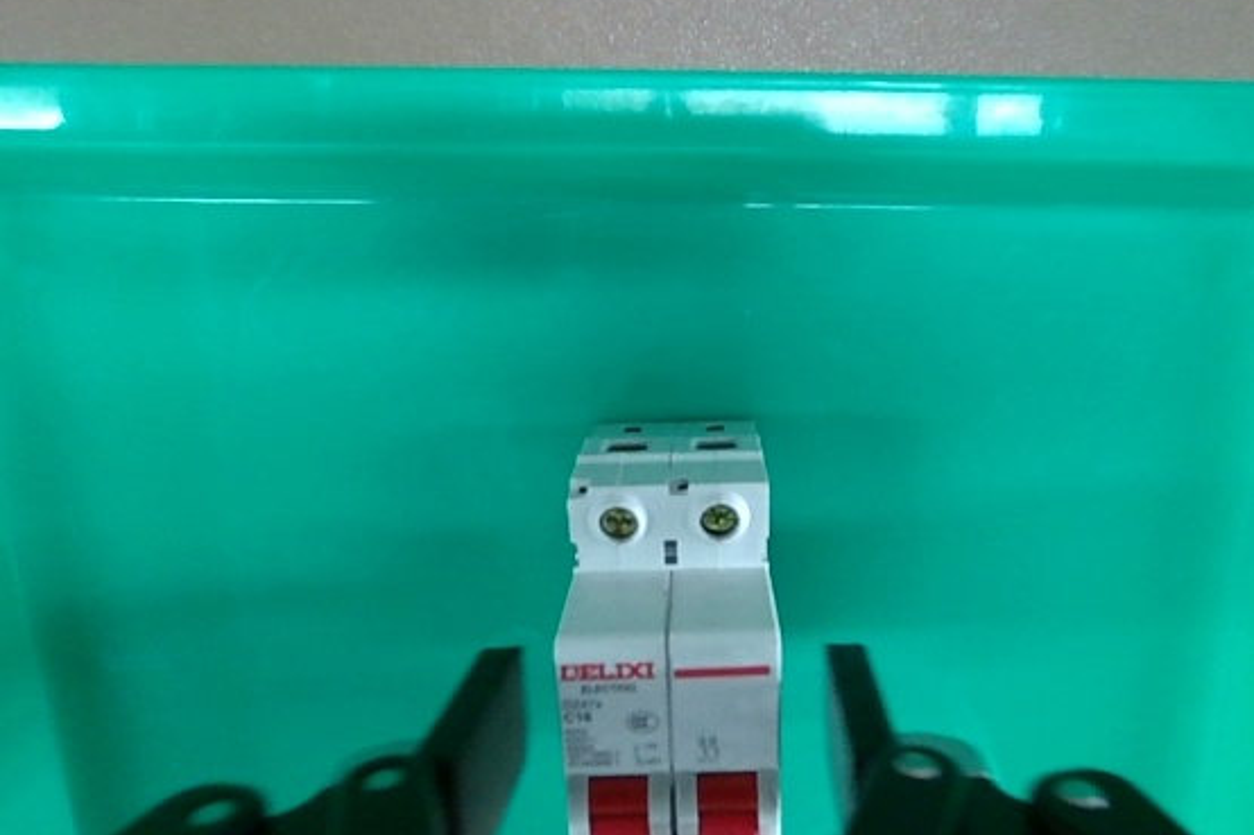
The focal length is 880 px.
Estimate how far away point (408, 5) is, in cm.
17.0
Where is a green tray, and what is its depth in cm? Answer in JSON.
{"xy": [1083, 354], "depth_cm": 18.8}
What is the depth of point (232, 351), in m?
0.185
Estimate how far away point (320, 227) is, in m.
0.179
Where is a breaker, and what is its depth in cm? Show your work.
Position in the image: (666, 648)
Opposite edges: (555, 665), (779, 658)
Span in pixels = √((779 - 555)² + (665 - 658)²) = 224 px
Physical span ≈ 3.5 cm
Distance from the camera = focal length × physical span / span in pixels = 880 × 3.5 / 224 = 13.8 cm
